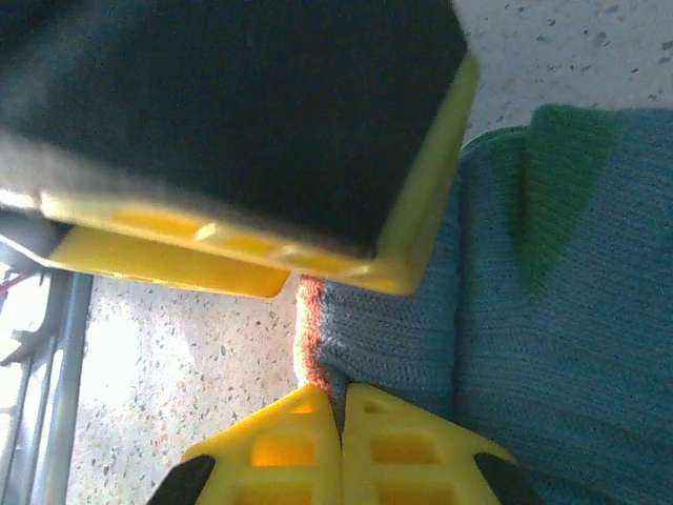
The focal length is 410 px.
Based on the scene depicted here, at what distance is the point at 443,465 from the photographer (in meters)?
0.061

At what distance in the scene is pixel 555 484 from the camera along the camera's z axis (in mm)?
80

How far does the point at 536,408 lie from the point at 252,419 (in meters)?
0.056

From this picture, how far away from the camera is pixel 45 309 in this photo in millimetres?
262

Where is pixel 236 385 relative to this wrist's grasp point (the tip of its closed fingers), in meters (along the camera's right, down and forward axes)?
(-0.039, 0.012, 0.057)

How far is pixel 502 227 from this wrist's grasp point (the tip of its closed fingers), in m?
0.055

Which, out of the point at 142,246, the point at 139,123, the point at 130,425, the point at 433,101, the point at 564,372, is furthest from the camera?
the point at 130,425

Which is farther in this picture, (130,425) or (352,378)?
(130,425)

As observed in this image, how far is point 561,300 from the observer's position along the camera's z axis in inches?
3.35

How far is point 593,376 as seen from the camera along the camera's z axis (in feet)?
0.261

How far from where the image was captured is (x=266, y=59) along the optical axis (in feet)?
0.124

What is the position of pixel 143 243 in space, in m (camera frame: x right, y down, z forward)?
(-0.053, -0.004, 0.111)

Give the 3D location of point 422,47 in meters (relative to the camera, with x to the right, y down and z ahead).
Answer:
(0.010, -0.026, 0.051)

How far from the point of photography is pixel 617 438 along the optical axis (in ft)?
0.248

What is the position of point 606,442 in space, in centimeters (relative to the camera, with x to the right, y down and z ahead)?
(5.0, 3.5, 7.6)

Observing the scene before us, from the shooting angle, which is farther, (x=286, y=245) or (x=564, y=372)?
(x=564, y=372)

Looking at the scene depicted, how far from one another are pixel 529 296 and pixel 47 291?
0.964 ft

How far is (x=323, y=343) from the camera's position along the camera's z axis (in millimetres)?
91

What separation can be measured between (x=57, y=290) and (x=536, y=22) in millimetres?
304

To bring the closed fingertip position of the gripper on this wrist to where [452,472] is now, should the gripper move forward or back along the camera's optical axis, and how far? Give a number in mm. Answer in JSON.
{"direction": "back", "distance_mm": 35}

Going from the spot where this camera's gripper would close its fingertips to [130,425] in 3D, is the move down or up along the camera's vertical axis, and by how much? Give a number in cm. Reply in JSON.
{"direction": "down", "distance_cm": 3.9}

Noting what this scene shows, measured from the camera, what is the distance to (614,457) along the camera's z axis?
7.5 centimetres

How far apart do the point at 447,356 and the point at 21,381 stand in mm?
294

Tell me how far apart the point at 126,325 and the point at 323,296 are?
16.1 cm

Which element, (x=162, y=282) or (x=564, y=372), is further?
(x=162, y=282)

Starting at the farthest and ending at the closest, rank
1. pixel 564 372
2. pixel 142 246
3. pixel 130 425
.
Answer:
pixel 130 425, pixel 142 246, pixel 564 372

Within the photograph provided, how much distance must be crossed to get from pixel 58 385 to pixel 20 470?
0.151ft
